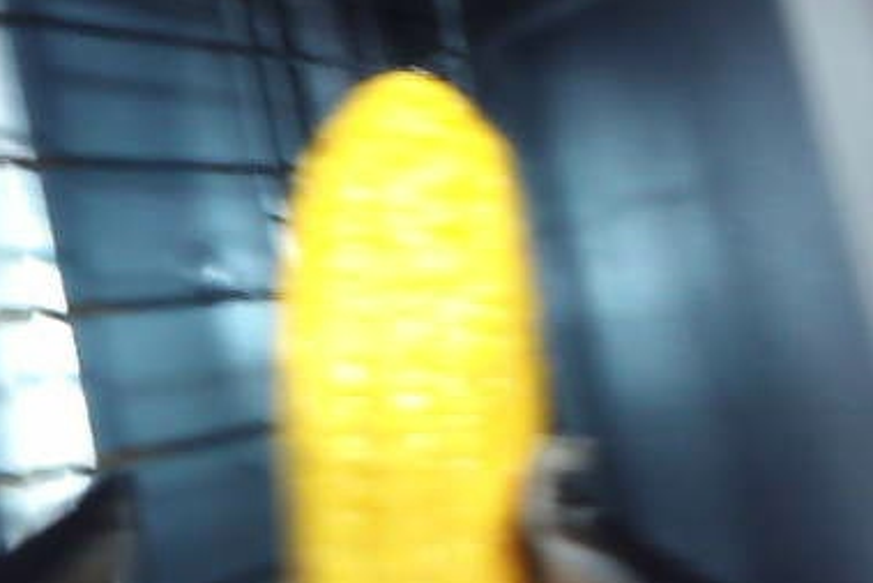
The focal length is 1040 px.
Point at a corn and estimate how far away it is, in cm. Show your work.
Position in the image: (411, 397)
Edge pixels: (284, 464), (526, 464)
Span in the image = 526 - 284 = 242 px
Actual span ≈ 3.2 cm
Depth = focal length * actual span / span in the image = 1040 * 3.2 / 242 = 13.8 cm
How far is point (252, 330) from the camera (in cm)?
26.8
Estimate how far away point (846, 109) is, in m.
0.124
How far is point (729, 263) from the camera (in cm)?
27.6
